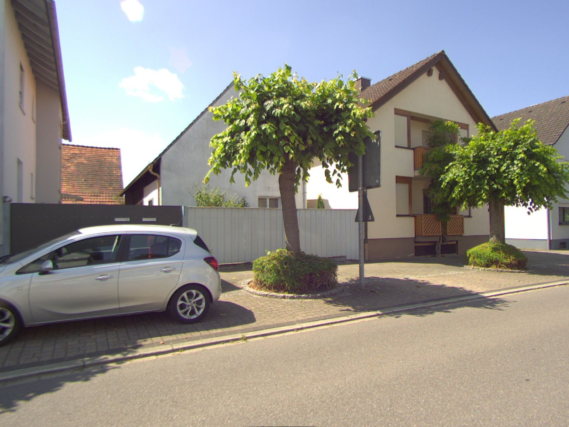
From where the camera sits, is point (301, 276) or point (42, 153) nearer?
point (301, 276)

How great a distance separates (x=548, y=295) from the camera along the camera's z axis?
7.33m

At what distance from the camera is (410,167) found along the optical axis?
600 inches

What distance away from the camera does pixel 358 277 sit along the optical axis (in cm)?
832

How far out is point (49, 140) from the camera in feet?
46.8

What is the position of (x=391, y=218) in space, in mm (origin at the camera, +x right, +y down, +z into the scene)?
(4478, 185, 14568)

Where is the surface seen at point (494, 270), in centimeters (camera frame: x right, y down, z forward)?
(662, 173, 1100)

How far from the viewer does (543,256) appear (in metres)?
14.6

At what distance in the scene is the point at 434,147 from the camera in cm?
1433

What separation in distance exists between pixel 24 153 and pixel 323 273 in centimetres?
1117

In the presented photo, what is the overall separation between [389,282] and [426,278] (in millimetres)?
1266

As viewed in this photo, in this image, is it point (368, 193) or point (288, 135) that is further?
point (368, 193)

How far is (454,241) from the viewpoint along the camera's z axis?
1670 cm

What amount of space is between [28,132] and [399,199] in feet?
48.6

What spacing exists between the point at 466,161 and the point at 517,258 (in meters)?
3.89

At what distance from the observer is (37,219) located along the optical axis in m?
8.71

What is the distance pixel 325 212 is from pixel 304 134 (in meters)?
6.08

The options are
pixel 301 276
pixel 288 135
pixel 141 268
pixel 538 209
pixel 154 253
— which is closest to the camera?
pixel 141 268

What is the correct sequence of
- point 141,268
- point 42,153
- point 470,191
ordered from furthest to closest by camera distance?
1. point 42,153
2. point 470,191
3. point 141,268

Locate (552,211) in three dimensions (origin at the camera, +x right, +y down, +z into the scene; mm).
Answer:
(16531, -112, 21517)

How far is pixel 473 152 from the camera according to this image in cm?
1186

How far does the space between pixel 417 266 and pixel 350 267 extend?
8.03 ft

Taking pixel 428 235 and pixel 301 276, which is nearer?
pixel 301 276
